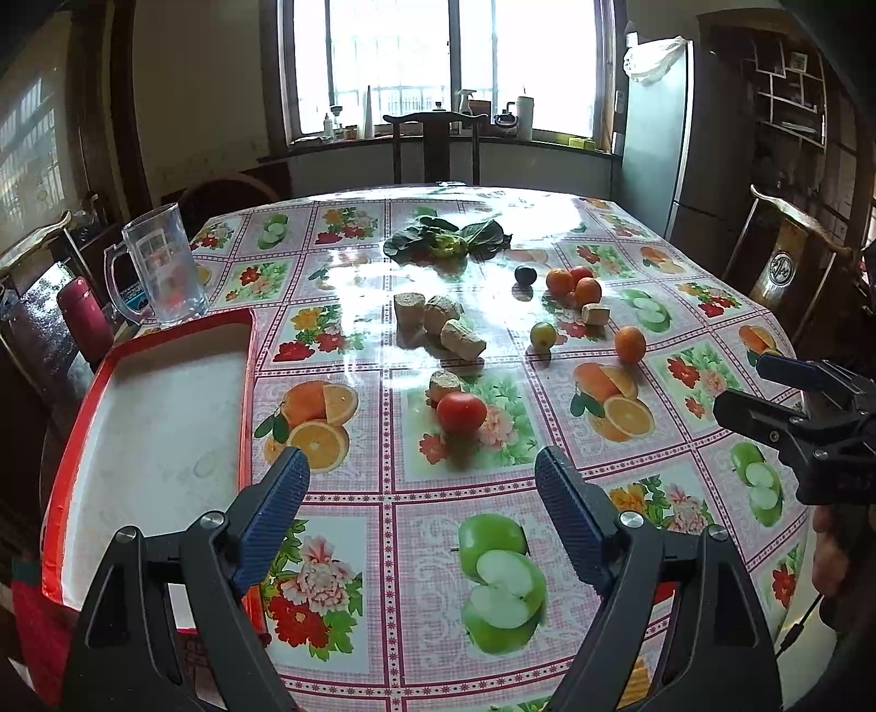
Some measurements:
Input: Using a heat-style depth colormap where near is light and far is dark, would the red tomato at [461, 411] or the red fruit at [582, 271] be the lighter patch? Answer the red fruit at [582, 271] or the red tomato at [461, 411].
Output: the red tomato
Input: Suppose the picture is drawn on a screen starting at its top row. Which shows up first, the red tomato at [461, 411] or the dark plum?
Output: the dark plum
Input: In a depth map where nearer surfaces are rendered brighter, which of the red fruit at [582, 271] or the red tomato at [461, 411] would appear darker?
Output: the red fruit
